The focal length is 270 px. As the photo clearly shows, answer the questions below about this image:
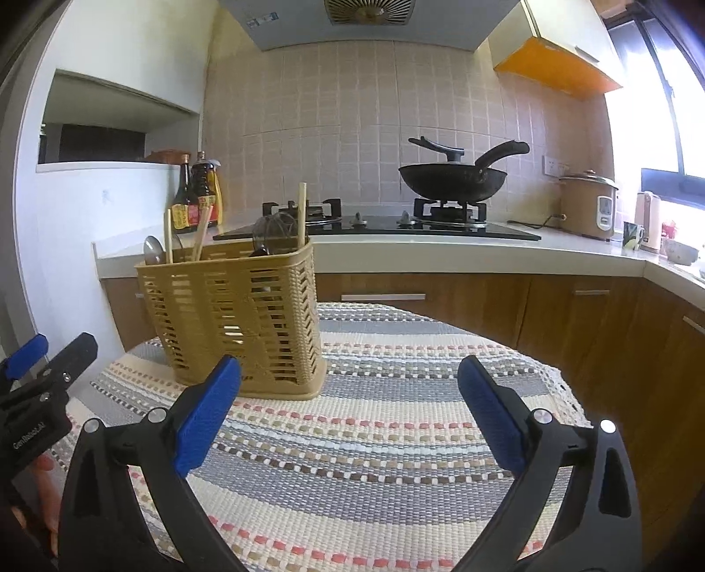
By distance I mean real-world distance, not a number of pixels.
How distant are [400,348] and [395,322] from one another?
67 mm

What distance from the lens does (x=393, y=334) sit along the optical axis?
0.358 m

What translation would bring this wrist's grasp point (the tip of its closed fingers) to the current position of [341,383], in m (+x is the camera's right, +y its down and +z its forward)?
(-0.012, 0.065, 0.144)

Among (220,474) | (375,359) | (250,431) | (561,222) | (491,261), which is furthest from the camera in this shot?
(561,222)

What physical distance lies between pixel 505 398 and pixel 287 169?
3.429 ft

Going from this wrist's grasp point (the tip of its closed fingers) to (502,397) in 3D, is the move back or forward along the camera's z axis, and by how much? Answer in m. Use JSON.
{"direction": "back", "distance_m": 0.053}

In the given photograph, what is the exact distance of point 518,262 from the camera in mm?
424

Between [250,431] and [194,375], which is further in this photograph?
[194,375]

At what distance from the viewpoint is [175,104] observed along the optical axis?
670mm

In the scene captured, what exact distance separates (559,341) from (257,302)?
0.649 m

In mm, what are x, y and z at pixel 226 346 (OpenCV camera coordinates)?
(-118, 57, 234)

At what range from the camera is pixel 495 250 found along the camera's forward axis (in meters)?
0.419

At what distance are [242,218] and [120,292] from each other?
24.23 inches

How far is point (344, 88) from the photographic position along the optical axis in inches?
32.96

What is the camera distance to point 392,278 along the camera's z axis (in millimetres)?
452

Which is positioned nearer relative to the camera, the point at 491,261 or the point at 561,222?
the point at 491,261

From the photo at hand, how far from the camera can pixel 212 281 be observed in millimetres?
208

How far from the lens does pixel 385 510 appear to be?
0.137m

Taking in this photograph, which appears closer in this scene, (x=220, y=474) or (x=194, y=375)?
(x=220, y=474)

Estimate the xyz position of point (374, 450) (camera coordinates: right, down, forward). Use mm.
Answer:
(19, 132, 189)

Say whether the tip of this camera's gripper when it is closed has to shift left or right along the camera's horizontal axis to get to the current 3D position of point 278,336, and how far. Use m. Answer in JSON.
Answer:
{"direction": "left", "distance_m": 0.064}

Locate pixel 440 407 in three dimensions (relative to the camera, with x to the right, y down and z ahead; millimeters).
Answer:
(84, 114, 228)

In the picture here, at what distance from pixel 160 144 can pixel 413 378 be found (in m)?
1.333

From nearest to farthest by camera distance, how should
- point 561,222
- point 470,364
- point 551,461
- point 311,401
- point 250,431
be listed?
point 551,461, point 470,364, point 250,431, point 311,401, point 561,222

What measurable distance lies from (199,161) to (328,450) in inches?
39.69

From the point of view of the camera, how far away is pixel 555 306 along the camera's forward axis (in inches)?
18.35

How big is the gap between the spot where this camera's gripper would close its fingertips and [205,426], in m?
0.076
